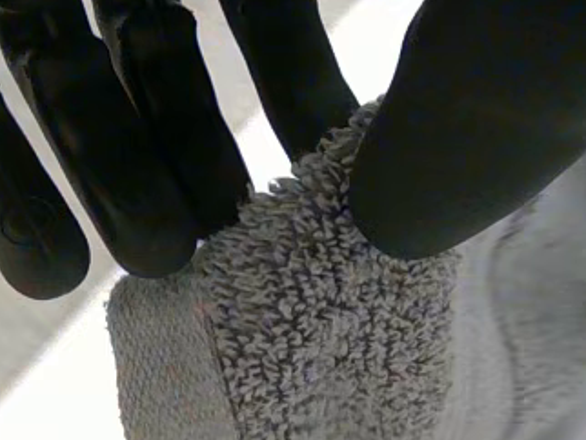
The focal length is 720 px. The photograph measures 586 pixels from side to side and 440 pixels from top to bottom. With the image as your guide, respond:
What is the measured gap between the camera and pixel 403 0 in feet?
2.907

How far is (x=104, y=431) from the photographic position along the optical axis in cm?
49.9

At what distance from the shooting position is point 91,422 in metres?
0.524

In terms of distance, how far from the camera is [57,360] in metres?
0.673

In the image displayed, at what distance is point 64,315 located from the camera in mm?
729

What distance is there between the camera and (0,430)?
627mm
